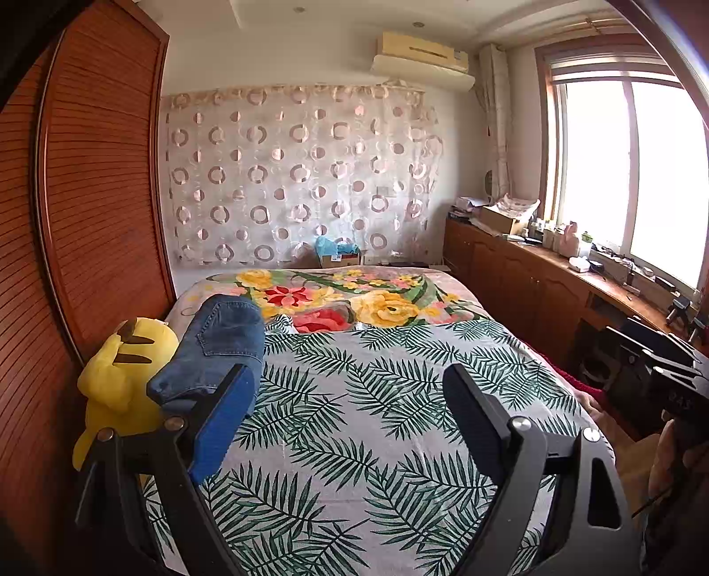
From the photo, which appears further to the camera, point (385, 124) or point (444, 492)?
point (385, 124)

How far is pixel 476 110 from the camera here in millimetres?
1837

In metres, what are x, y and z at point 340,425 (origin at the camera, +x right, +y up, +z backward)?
(-0.009, -0.174, -0.345)

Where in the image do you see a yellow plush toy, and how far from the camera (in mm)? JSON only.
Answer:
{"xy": [120, 377], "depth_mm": 412}

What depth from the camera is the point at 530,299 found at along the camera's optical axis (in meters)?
1.41

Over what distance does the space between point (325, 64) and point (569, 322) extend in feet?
7.83

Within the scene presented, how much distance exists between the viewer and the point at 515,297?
1536 mm

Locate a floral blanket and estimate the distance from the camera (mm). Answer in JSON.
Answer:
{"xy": [355, 297], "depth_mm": 1257}

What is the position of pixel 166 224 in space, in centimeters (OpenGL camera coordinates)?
(-144.3, 58.6, -179.1)

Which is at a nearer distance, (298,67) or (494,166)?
(298,67)

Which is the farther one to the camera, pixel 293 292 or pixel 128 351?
pixel 293 292

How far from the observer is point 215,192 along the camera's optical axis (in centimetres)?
179.7

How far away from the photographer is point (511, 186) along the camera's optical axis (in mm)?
1802

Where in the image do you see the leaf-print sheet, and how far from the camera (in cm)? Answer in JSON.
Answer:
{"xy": [355, 421], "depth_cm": 35.3}

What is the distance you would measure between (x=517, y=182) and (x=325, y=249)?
164.7 centimetres

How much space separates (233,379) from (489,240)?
201.0cm

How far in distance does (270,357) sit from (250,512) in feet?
0.93

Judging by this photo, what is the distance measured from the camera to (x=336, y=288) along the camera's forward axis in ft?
4.41

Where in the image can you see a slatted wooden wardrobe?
(98, 200)

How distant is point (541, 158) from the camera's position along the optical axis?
57.17 inches

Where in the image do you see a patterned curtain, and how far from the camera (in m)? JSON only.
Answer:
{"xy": [301, 177], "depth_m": 1.912}

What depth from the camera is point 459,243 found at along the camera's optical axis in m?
2.09
